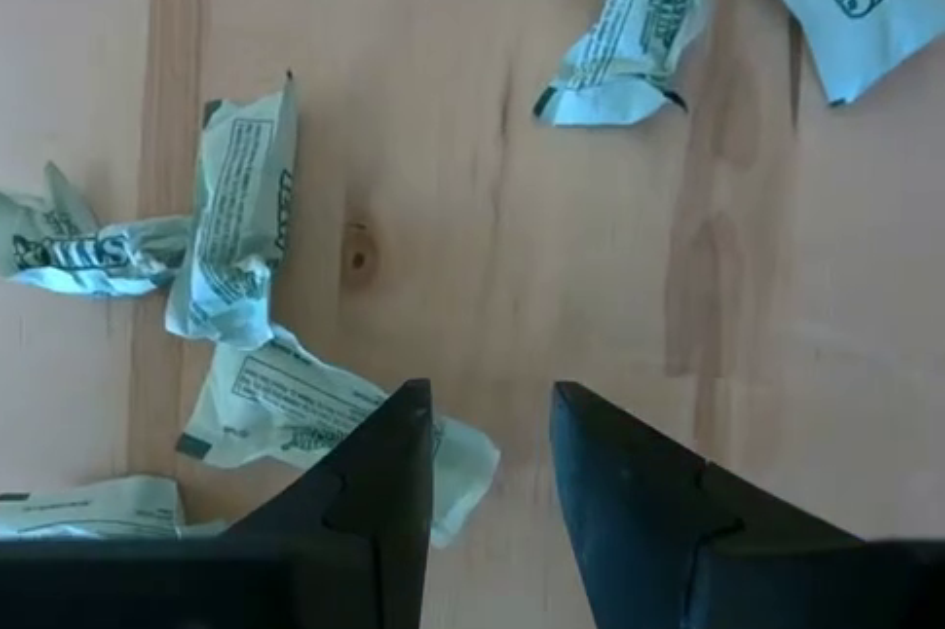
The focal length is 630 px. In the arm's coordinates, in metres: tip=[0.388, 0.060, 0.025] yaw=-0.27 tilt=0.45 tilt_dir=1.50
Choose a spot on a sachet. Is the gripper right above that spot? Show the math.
Sachet: pixel (460, 472)
Where the gripper would land: (495, 401)
Gap right in the picture ≈ -0.006 m
Gap up in the picture ≈ -0.014 m
Picture right, in the arm's axes = (cos(yaw), sin(yaw)) = (cos(-0.27), sin(-0.27)) = (0.964, -0.267)
Picture up, in the arm's axes = (-sin(yaw), cos(yaw)) = (0.267, 0.964)
Move = gap right · picture right + gap up · picture up = -0.006 · (0.964, -0.267) + (-0.014) · (0.267, 0.964) = (-0.010, -0.012) m
Target = tip + move = (0.388, 0.060) + (-0.010, -0.012) = (0.378, 0.048) m
Distance to move = √((-0.010)² + (-0.012)²) = 0.016 m
Lined up (within 0.02 m)? 0.016 < 0.02, so yes
